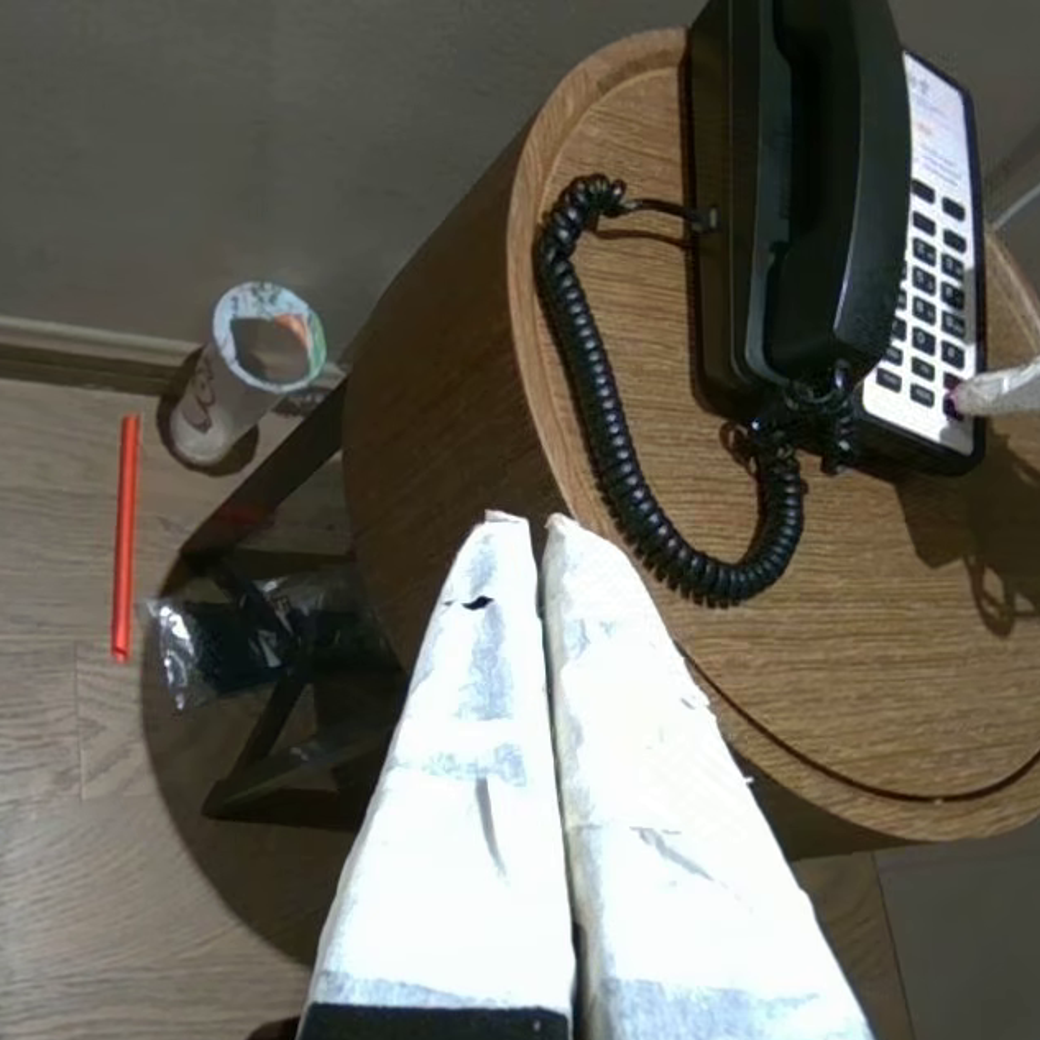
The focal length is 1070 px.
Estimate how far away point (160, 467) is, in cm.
96.9
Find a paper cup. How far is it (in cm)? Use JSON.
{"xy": [253, 362], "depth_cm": 86.0}
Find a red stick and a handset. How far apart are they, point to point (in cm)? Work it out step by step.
Red stick: pixel (125, 534), depth ≈ 93.0 cm
Handset: pixel (825, 183), depth ≈ 43.2 cm
Offset across the image ≈ 44.8 cm
Depth offset = 93.0 - 43.2 = 49.8 cm
Distance = √(offset across the image² + depth offset²) = √(44.8² + 49.8²) = 67.0 cm
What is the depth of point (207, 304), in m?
0.882
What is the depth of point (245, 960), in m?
0.877
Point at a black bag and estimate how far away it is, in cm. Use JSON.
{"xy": [235, 635], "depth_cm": 94.0}
